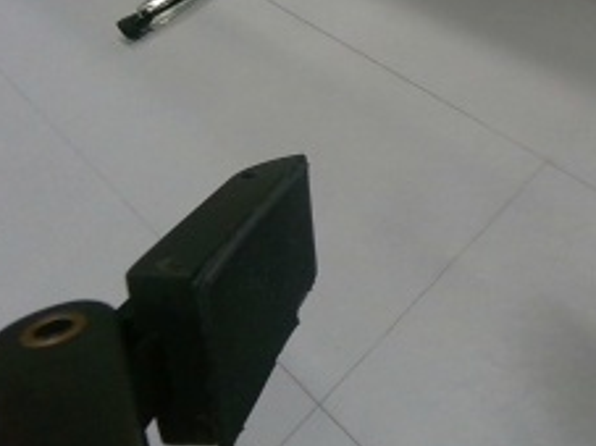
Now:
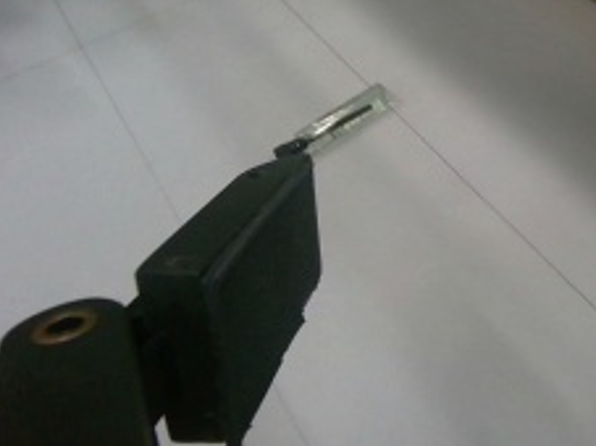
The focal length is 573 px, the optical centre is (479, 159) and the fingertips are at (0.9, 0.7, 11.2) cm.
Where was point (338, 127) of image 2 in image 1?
[183, 0]
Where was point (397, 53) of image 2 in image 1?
out of view
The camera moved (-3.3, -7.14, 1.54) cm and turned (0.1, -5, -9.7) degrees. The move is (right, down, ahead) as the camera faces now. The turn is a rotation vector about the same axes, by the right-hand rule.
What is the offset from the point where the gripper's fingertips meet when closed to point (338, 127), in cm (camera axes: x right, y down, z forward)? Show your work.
Same point in image 1: (183, 0)
Lens distortion: small
Without the rotation = (183, 0) rotated by (-0.1, 5, 9.7) degrees = (273, -35)
Parallax in y = -35 - 127 = -162 px
Pixels from centre = -35 - 159 = -194 px
Depth = (focal length * move down - pixels from centre * move ahead) / parallax = (573 * (-7.14) - (-194) * 1.54) / (-162) = (-4091.22 - (-298.76)) / (-162) = -3792.46 / (-162) = 23.4 cm
Right of the camera = (x - centre x) * depth / focal length = (338 - 479) * 23.4 / 573 = -5.8 cm
Down from the camera = (y - centre y) * depth / focal length = (127 - 159) * 23.4 / 573 = -1.3 cm
From the fingertips = (right, down, depth) - fingertips = (-5.8, -1.3, 23.4) - (0.9, 0.7, 11.2) = (-6.7, -2.0, 12.2) cm
Between the fingers? no
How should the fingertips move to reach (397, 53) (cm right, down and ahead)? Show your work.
Same point in image 1: out of view, so can't triangulate
Estimated depth ≈ 26.6 cm
Right of the camera = (x - centre x) * depth / focal length = (397 - 479) * 26.6 / 573 = -3.8 cm
Down from the camera = (y - centre y) * depth / focal length = (53 - 159) * 26.6 / 573 = -4.9 cm
From the fingertips = (right, down, depth) - fingertips = (-3.8, -4.9, 26.6) - (0.9, 0.7, 11.2) = (-4.7, -5.6, 15.4) cm
Between the fingers? no
